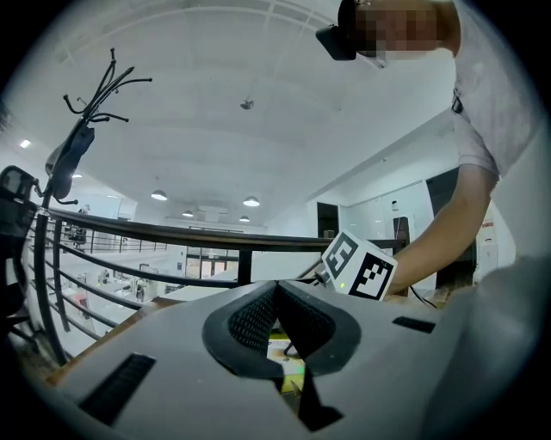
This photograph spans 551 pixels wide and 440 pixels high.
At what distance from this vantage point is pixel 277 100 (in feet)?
7.700

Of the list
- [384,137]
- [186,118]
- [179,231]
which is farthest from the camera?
[186,118]

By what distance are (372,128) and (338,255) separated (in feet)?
9.682

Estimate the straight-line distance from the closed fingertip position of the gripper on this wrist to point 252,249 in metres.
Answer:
0.486

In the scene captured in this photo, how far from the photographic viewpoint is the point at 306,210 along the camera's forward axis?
14.934 feet

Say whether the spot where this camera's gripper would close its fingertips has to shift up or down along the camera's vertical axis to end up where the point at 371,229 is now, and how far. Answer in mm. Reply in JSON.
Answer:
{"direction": "down", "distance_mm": 274}

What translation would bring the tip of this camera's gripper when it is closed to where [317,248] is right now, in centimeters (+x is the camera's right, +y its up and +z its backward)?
(20.9, -9.6, -55.6)

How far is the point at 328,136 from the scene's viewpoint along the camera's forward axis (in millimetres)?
2888

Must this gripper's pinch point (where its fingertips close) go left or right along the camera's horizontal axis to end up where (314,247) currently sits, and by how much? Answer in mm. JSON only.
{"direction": "right", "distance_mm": 192}

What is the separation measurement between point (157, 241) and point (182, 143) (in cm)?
458.9

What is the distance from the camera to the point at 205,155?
3989mm

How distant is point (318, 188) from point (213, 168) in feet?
13.366

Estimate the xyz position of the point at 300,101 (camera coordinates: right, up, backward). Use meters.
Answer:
(0.562, 2.749, -2.349)

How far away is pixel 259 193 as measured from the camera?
655.5 cm

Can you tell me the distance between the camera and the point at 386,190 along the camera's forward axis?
3486mm

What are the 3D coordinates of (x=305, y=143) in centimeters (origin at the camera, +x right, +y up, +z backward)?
(90.3, 242.6, -369.6)

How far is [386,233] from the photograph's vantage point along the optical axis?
355.2cm

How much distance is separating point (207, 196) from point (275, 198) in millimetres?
3577

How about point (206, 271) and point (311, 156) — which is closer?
point (311, 156)

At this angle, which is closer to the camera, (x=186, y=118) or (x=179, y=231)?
(x=179, y=231)

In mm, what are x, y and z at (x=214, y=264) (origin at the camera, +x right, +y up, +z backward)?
(-3376, -2393, -6556)

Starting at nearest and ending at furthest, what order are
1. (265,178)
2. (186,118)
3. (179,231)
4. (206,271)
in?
(179,231)
(186,118)
(265,178)
(206,271)

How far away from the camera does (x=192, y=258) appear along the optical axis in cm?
647.0

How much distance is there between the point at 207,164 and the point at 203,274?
18.444 feet

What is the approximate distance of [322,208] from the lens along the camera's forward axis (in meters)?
4.792

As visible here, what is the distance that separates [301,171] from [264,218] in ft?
13.983
